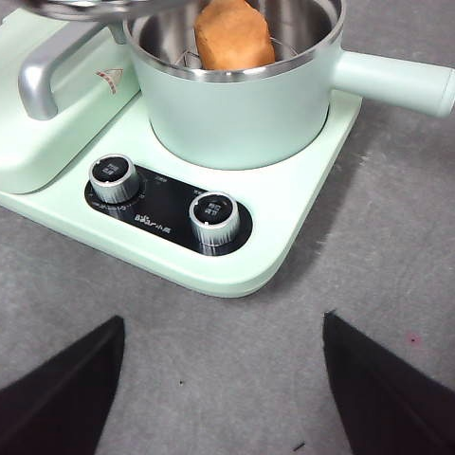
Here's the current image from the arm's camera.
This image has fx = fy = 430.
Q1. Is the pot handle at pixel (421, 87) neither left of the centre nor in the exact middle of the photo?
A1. yes

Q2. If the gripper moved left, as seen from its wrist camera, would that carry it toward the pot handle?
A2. no

